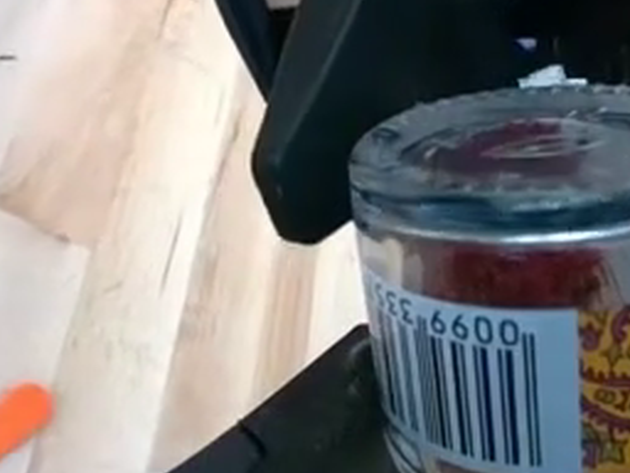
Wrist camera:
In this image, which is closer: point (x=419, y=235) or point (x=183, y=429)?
point (x=419, y=235)

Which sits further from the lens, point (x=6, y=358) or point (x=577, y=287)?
point (x=6, y=358)

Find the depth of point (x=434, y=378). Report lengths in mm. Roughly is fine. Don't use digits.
seventy-six millimetres

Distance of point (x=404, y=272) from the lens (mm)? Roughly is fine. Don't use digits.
seventy-five millimetres

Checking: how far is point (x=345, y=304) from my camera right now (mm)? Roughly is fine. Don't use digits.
four hundred forty-two millimetres

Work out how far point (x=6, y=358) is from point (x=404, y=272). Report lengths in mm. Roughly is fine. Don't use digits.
two hundred sixty-five millimetres

